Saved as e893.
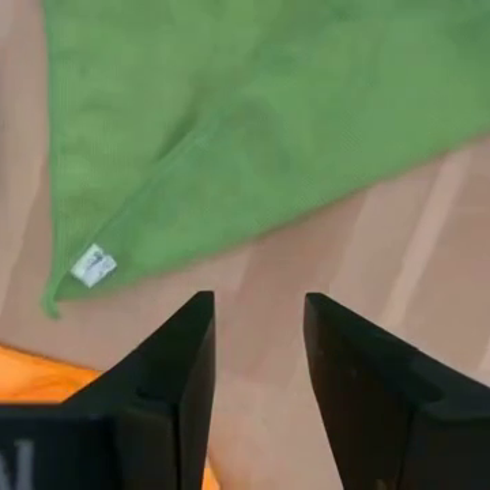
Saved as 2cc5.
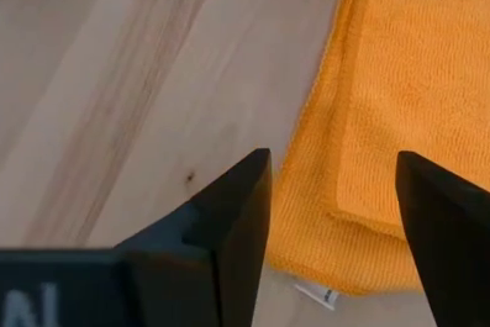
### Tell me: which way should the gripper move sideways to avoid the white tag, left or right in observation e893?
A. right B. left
A.

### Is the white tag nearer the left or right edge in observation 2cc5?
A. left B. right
B.

